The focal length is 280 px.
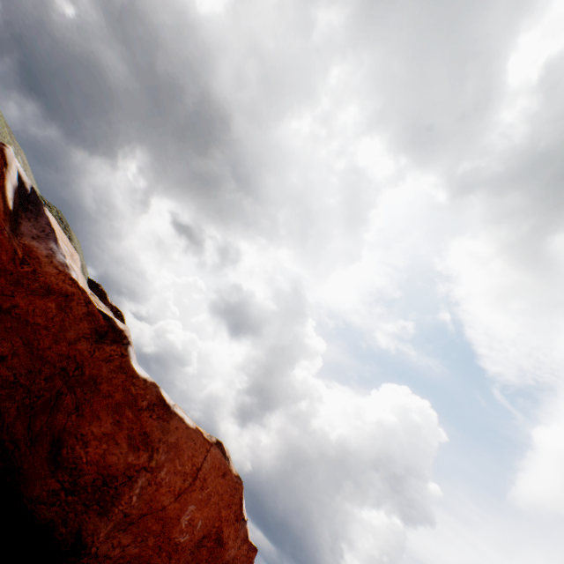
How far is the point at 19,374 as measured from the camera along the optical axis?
13484mm

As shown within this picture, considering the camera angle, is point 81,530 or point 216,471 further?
point 216,471

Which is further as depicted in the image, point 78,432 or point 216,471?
point 216,471

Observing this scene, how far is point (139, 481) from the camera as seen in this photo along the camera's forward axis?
45.2 ft

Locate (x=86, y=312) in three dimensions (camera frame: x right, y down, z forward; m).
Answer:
(-9.67, 1.51, 13.98)

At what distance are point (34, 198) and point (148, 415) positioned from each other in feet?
41.9

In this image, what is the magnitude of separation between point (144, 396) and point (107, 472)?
12.0ft

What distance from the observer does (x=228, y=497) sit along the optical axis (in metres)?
17.9

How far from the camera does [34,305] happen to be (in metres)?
13.3

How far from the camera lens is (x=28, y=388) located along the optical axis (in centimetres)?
1352

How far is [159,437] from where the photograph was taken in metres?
14.0

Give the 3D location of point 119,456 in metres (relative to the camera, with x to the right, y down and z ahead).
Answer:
(-7.69, 8.27, 13.34)

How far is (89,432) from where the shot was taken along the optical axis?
13.2 metres

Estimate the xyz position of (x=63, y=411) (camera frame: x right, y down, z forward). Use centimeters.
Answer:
(-1048, 618, 1349)

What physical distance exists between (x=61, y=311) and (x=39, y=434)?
231 inches

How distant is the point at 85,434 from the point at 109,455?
149 cm

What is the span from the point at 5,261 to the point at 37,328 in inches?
132

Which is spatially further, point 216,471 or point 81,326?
point 216,471

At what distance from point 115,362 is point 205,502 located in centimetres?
996

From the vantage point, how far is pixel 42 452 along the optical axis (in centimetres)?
1316

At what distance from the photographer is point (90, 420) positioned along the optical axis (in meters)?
13.3
